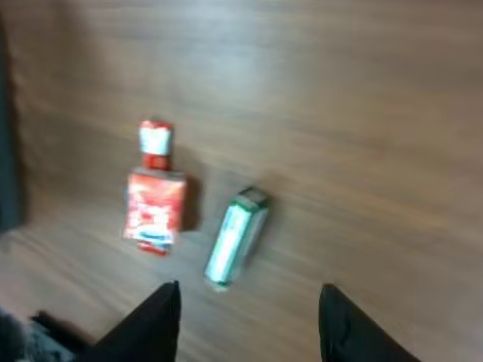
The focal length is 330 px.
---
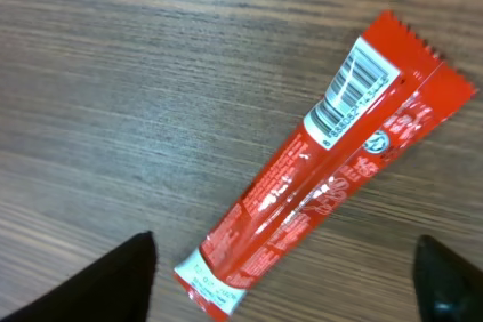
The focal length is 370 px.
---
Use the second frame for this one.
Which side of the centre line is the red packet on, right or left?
right
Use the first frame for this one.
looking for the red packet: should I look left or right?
left
